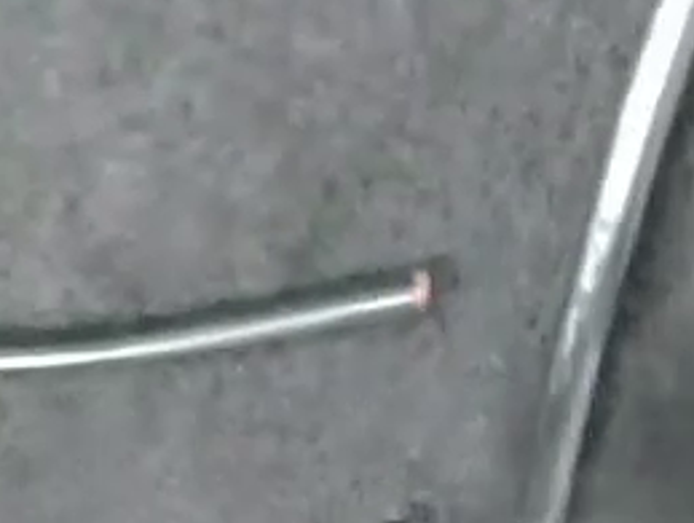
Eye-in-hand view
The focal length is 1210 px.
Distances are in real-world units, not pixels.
[INFO] pixel x=596, y=54 ↔ pixel x=577, y=140 distance: 8 mm
[INFO] pixel x=381, y=382 observed depth: 131 mm
[INFO] distance from camera to pixel x=531, y=226: 121 mm
[INFO] distance pixel x=411, y=409 to pixel x=280, y=312: 18 mm
